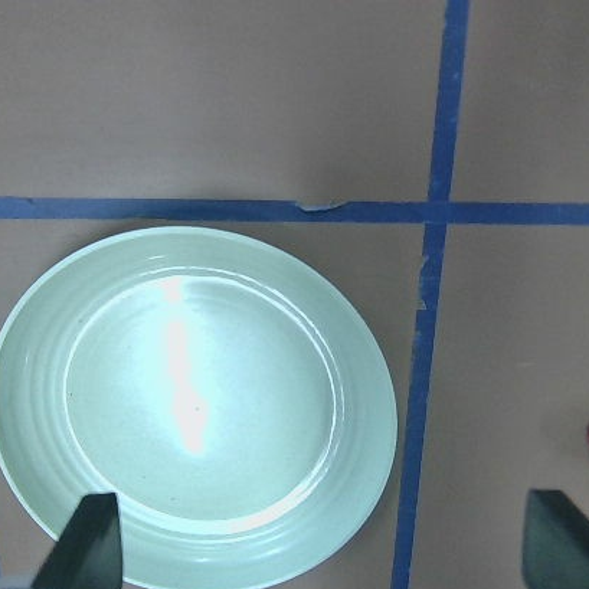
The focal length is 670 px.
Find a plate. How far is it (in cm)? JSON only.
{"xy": [182, 370], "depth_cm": 33.3}
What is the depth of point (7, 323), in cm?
30.6
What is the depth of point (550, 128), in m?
0.287
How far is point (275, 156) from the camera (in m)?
0.298
